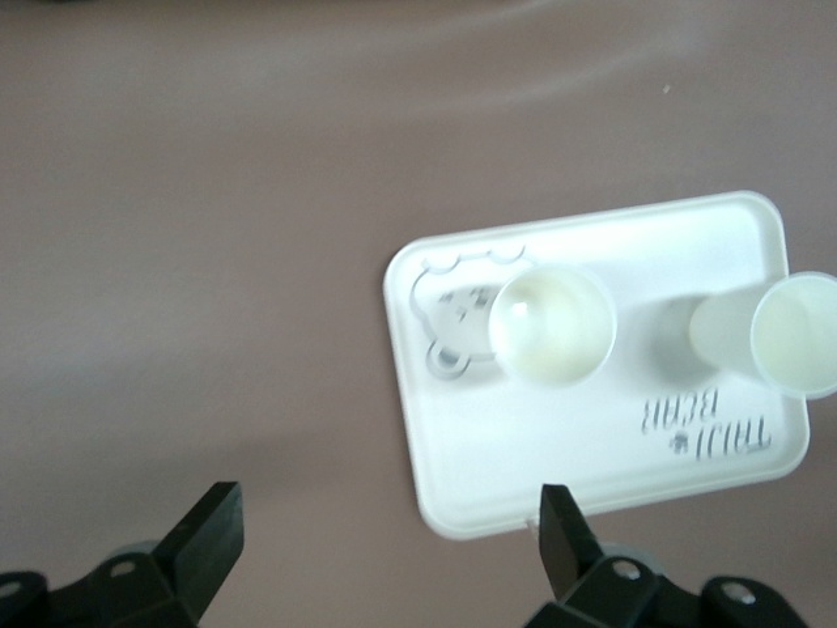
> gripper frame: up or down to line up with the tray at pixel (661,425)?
down
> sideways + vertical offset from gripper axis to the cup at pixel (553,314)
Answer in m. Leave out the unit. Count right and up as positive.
(+0.109, +0.047)
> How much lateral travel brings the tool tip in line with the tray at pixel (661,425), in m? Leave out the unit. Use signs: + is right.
+0.195
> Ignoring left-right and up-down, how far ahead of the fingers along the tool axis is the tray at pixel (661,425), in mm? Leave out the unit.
226
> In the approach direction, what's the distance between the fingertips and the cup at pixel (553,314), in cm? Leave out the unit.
22.5
